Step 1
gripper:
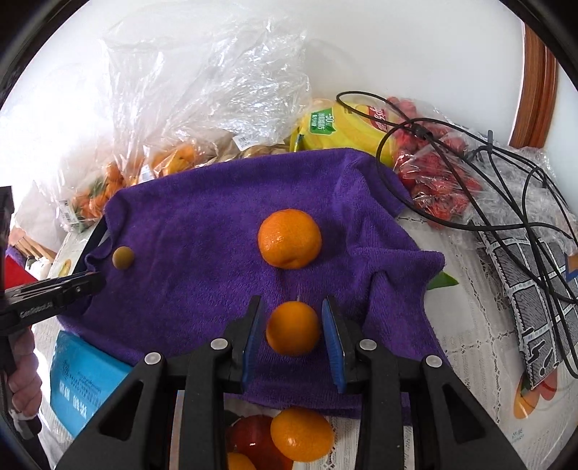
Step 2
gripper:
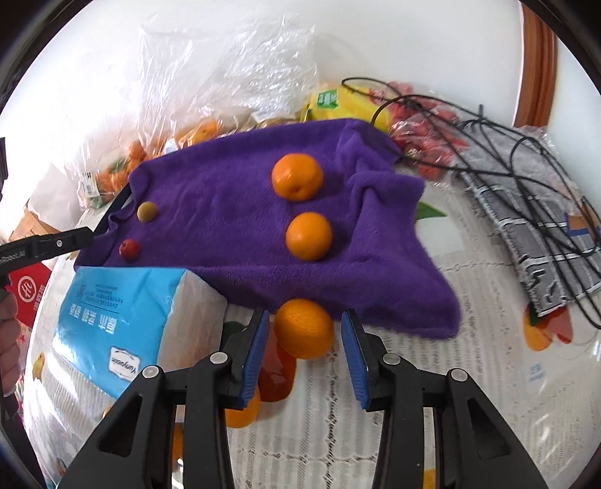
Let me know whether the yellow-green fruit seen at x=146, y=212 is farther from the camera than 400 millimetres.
No
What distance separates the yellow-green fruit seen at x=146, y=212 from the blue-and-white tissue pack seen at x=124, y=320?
180 millimetres
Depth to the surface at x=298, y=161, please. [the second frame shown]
It's roughly 181 millimetres from the lens.
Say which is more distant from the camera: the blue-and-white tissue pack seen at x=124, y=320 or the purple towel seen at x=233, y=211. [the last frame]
the purple towel
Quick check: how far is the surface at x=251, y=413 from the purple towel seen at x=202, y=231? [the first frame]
About 168 millimetres apart.
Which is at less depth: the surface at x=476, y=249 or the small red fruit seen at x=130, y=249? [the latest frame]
The closer one is the surface at x=476, y=249.
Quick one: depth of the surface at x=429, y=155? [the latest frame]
Its depth is about 191 millimetres.
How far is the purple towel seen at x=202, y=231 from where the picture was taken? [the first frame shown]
Maybe 209 millimetres.
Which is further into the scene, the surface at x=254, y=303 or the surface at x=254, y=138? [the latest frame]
I think the surface at x=254, y=138.
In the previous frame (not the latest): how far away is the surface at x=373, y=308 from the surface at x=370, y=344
Around 40 millimetres.
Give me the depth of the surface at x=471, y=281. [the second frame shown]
Somewhere near 136 millimetres.
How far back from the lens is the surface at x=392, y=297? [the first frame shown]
It's 114 millimetres away.
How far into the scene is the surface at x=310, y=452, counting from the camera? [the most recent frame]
96 millimetres or so.
